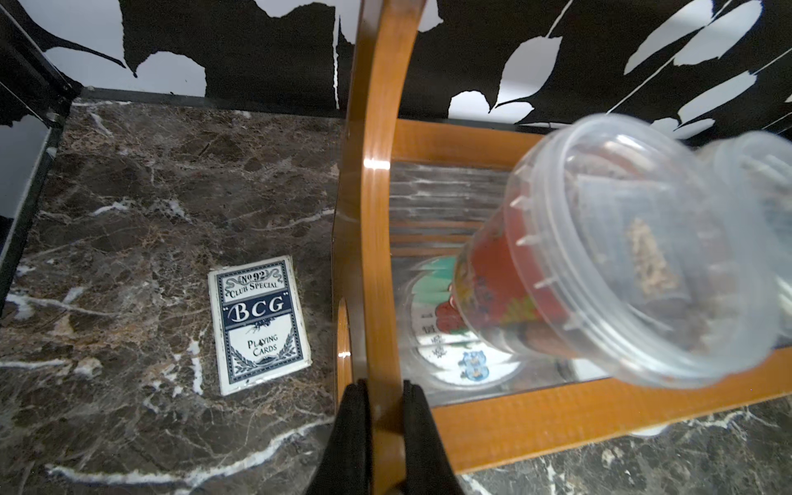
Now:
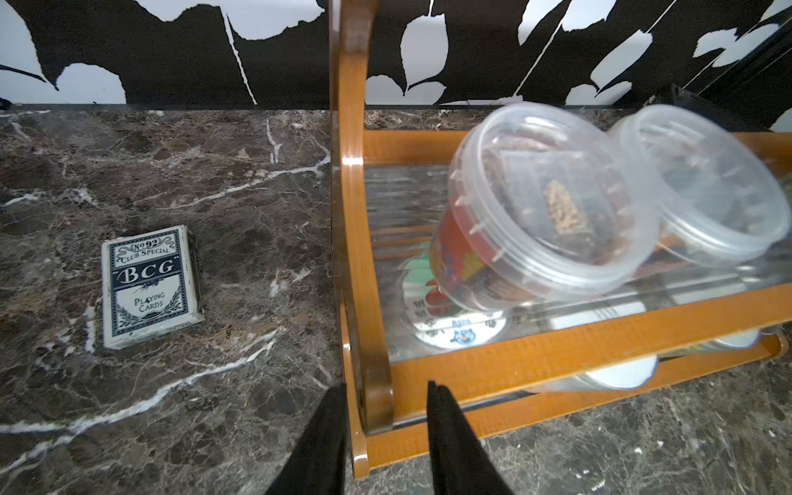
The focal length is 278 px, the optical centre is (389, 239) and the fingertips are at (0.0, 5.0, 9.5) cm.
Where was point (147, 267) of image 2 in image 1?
[257, 304]
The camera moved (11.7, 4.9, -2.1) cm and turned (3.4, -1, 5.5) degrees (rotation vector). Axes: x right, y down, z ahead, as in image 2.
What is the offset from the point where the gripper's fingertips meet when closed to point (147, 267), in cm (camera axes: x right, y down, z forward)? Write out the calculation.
Same point in image 1: (257, 304)
Lens distortion: small
Corrected for the turn = (257, 304) rotated by (-3.4, 1, -5.5) degrees = (268, 333)
Shift in x = 268 − 147 = 121 px
Pixels from centre = 268 − 389 = -121 px
Depth = (focal length × move right − pixels from centre × move ahead) / shift = (278 × 11.7 − (-121) × (-2.1)) / 121 = (3252.6 − 254.1) / 121 = 2998.5 / 121 = 24.8 cm
Right of the camera ≈ -21.6 cm
Down from the camera ≈ 2.3 cm
Offset = (right, down, depth) − fingertips = (-21.6, 2.3, 24.8) − (0.0, 5.0, 9.5) = (-21.6, -2.7, 15.3) cm
Between the fingers? no
